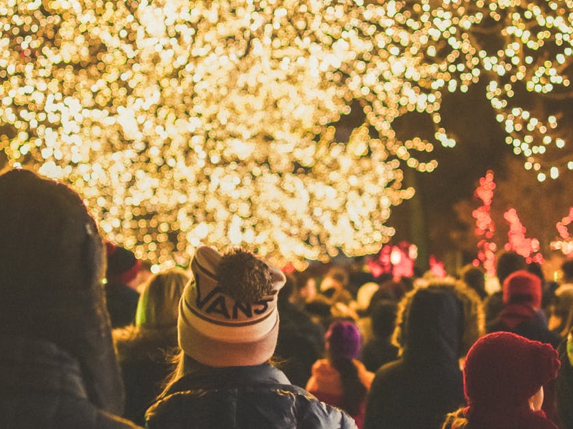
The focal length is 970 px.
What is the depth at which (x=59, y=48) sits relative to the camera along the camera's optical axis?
32.7 ft

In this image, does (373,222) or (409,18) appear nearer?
(409,18)

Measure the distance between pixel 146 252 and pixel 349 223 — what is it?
14.3ft

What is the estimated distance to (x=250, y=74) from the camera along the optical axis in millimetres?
10752

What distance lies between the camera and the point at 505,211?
131ft

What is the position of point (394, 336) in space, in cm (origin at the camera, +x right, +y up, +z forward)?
(59, -66, 529)

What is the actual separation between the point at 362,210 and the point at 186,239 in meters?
3.84

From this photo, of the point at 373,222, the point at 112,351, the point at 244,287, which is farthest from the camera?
the point at 373,222

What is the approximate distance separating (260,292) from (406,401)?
1852 mm

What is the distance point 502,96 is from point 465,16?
21.1 meters

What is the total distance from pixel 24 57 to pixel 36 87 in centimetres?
34

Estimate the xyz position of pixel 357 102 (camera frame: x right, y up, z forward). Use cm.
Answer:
(160, 253, 2186)

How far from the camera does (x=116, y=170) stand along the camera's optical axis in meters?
11.6

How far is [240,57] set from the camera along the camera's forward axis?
35.1 ft

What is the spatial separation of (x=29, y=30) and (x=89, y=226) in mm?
8022

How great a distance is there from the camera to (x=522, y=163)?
3840 cm

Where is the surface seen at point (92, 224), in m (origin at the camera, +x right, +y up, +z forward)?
(-0.44, -0.02, 2.18)

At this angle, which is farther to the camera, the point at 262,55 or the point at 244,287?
the point at 262,55

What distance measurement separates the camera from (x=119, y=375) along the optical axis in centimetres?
219

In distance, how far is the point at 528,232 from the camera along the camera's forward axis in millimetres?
38848

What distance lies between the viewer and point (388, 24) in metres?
9.58

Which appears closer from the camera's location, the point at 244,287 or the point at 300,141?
the point at 244,287

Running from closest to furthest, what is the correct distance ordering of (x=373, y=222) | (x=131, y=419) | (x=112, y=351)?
(x=112, y=351) → (x=131, y=419) → (x=373, y=222)
